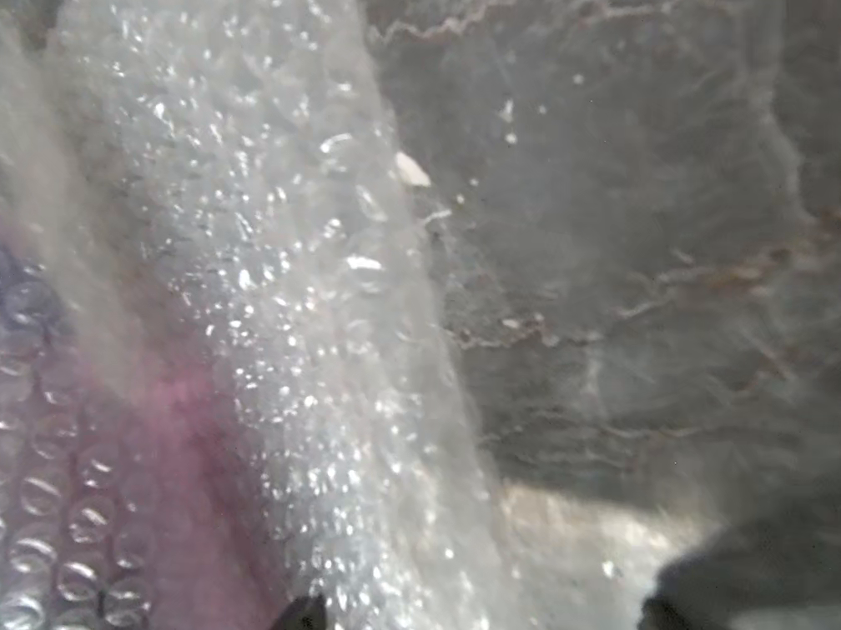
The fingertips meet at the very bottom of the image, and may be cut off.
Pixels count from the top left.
### what's the side-to-side gap from the fingers to the shiny bubble wrap at (187, 317)
A rough figure will do.
83 mm to the left.

### How much does the wrist need to advance for the fingertips to be even with the shiny bubble wrap at (187, 317)? A rough figure will do.
71 mm.

### Figure out if the end effector must move up or down in its own image frame to point at the shiny bubble wrap at (187, 317).
Up.

